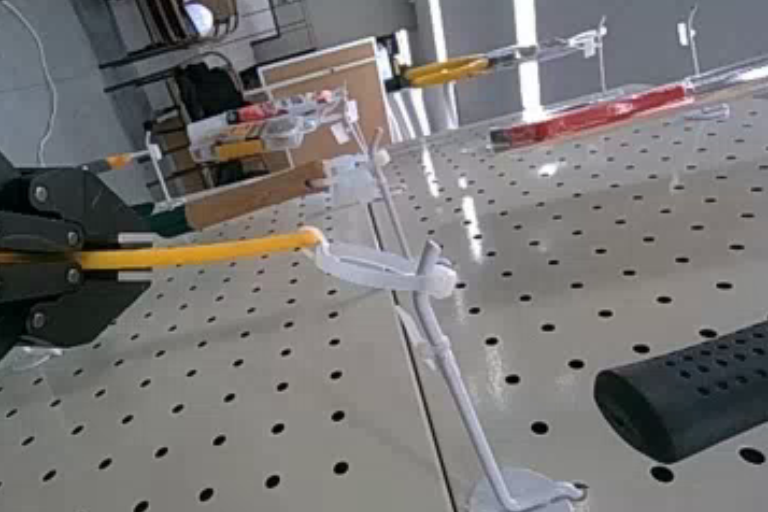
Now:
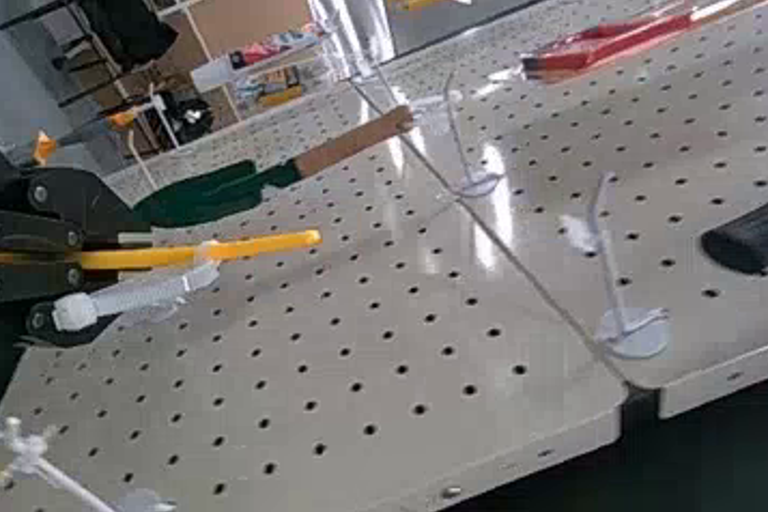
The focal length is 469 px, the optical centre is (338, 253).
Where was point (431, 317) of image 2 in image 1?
[279, 427]
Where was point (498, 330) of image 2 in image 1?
[344, 465]
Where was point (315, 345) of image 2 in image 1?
[139, 435]
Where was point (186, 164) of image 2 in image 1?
hidden
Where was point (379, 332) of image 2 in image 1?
[214, 434]
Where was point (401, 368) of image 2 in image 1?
[209, 492]
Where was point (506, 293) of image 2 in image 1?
[384, 413]
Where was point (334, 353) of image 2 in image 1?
[150, 452]
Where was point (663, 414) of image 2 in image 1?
out of view
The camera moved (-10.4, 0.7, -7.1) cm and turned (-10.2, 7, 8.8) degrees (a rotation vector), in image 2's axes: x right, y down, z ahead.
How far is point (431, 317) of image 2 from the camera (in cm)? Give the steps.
Same point in image 1: (279, 427)
Lens distortion: small
Corrected for the turn = (279, 427) rotated by (10.2, -7, -8.8) degrees = (245, 351)
Shift in x = 245 - 431 = -186 px
Pixels from centre = 245 - 338 = -93 px
Depth = (focal length × move right - pixels from centre × move ahead) / shift = (469 × (-10.4) - (-93) × (-7.1)) / (-186) = (-4877.6 - 660.3) / (-186) = -5537.9 / (-186) = 29.8 cm
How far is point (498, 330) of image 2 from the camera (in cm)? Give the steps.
Same point in image 1: (344, 465)
Lens distortion: small
Corrected for the turn = (344, 465) rotated by (10.2, -7, -8.8) degrees = (312, 373)
Shift in x = 312 - 498 = -186 px
Pixels from centre = 312 - 338 = -26 px
Depth = (focal length × move right - pixels from centre × move ahead) / shift = (469 × (-10.4) - (-26) × (-7.1)) / (-186) = (-4877.6 - 184.6) / (-186) = -5062.2 / (-186) = 27.2 cm
